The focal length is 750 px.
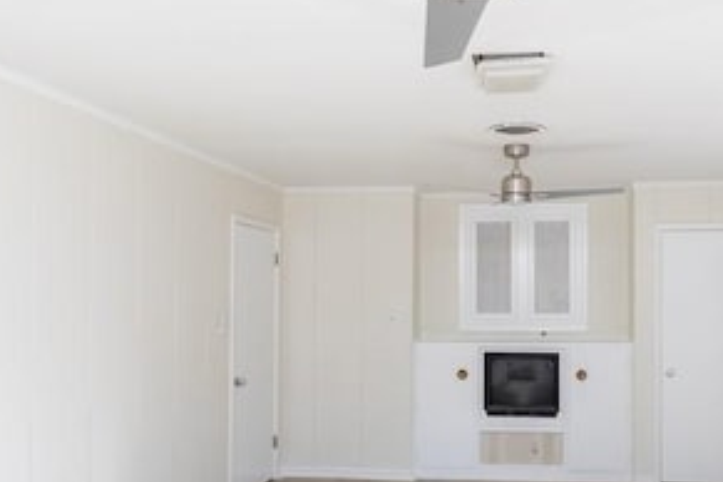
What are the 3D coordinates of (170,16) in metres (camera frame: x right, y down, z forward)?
(-0.59, -0.70, 2.52)

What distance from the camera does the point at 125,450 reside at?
3912mm

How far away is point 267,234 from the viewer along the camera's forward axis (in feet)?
19.6

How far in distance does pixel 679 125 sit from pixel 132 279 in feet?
9.68

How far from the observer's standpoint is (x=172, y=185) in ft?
14.7

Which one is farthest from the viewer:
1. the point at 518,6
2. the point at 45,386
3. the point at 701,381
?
the point at 701,381

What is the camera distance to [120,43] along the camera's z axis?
9.22ft

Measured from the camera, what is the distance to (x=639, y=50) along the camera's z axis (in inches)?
104

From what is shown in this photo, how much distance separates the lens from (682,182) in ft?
18.1

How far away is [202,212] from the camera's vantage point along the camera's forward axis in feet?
16.0

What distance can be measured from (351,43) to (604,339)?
4.17 m

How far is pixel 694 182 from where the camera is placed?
5.50 meters

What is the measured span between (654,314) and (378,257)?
2.25 meters

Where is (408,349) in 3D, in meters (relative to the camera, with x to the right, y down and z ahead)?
(0.41, 0.90, 6.08)

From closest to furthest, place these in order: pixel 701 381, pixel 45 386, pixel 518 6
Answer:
pixel 518 6 < pixel 45 386 < pixel 701 381

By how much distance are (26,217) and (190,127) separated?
3.59 ft

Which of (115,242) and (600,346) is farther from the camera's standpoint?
(600,346)

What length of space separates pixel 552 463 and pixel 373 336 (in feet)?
5.87

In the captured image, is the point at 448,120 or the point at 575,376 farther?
the point at 575,376

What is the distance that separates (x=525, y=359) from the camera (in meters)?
5.95

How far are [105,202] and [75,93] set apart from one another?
56 centimetres

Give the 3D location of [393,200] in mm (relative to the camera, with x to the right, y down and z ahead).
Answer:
(289, -323, 6174)

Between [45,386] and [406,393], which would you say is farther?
[406,393]
